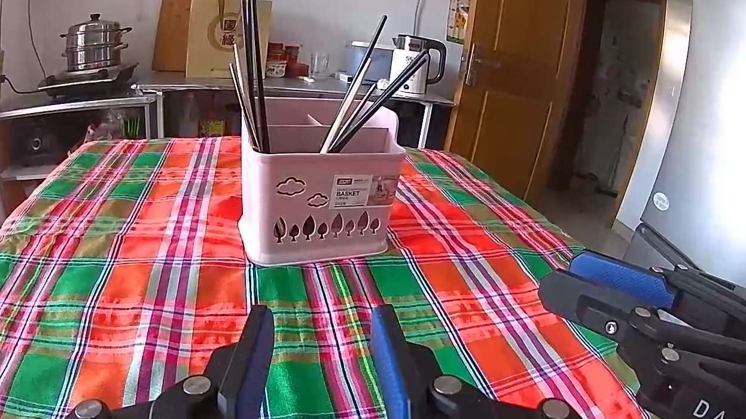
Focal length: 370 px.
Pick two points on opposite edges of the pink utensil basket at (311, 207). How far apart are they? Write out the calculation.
Actual size ≈ 17.3 cm
Edges: (319, 261), (325, 99)
Size in pixels = √((325 − 319)² + (261 − 99)²) = 162 px
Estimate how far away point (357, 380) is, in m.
0.235
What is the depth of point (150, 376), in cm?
21.1
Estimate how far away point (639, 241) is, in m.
0.790
